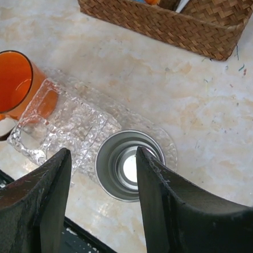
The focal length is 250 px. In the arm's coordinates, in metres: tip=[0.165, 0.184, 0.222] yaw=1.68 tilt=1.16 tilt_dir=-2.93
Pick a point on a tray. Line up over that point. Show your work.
Tray: pixel (78, 125)
Going straight down, the gripper lands at: (137, 174)
Error right in the picture ~ -0.062 m
Error up in the picture ~ 0.053 m
Picture right, in the arm's axes = (cos(yaw), sin(yaw)) = (cos(1.68), sin(1.68)) = (-0.109, 0.994)
Picture up, in the arm's axes = (-sin(yaw), cos(yaw)) = (-0.994, -0.109)
Move = error right * picture right + error up * picture up = -0.062 * (-0.109, 0.994) + 0.053 * (-0.994, -0.109) = (-0.046, -0.067) m
New position = tip + move = (0.165, 0.184) + (-0.046, -0.067) = (0.119, 0.117) m
Length of the move = sqrt((-0.046)**2 + (-0.067)**2) = 0.081 m
Lined up already (within 0.02 m)? 0.081 >= 0.02, so no
